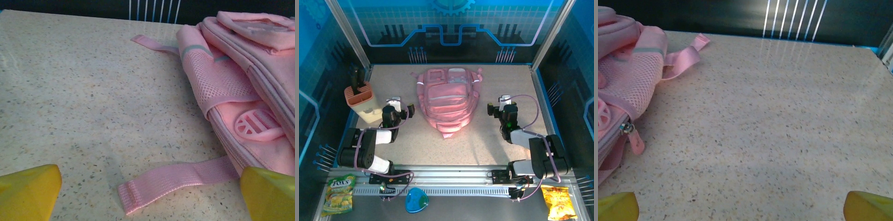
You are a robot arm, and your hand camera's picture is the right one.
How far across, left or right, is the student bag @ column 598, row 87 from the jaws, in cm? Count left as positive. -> +13.8
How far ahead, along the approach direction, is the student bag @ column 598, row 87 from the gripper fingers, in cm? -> 12.8
